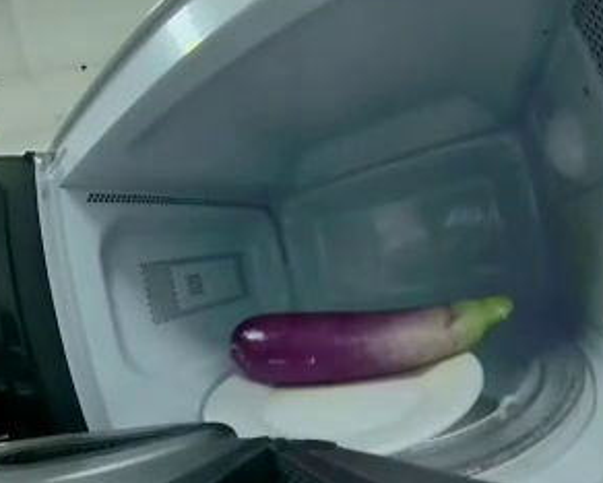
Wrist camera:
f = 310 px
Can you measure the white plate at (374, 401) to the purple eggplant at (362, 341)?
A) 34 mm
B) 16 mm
A
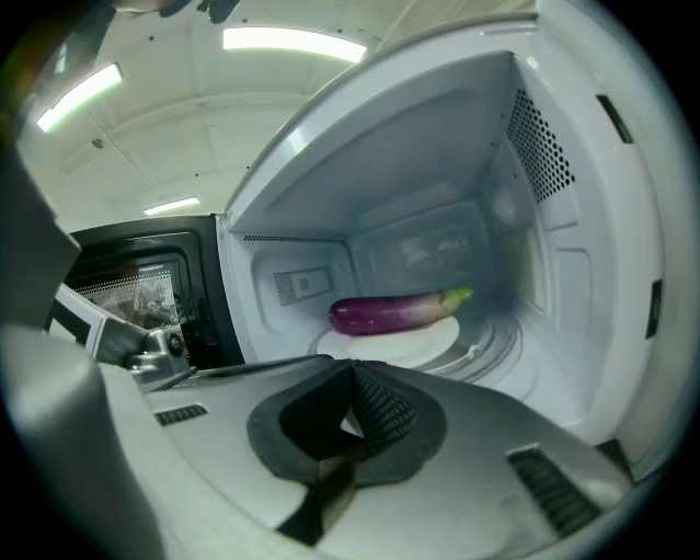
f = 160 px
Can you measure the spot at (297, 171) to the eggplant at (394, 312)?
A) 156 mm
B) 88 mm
A
